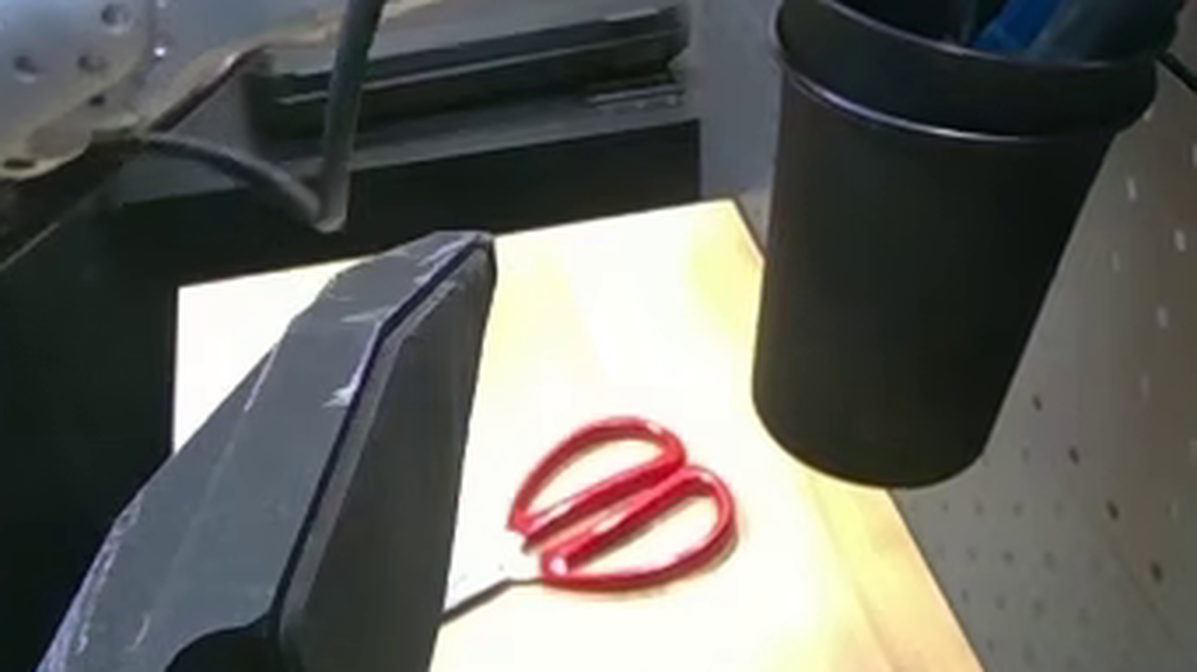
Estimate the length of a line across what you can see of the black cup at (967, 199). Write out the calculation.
Physical span ≈ 6.5 cm
Endpoints: (775, 186), (1083, 208)
Span in pixels = √((1083 - 775)² + (208 - 186)²) = 309 px
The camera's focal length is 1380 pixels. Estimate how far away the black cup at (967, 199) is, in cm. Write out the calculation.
Depth = focal length · physical span / span in pixels = 1380 · 6.5 / 309 = 29.0 cm
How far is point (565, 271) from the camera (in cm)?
71.1
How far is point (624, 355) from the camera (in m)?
0.658
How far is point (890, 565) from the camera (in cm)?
55.9
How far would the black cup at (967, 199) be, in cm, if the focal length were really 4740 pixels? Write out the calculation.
Depth = focal length · physical span / span in pixels = 4740 · 6.5 / 309 = 99.7 cm
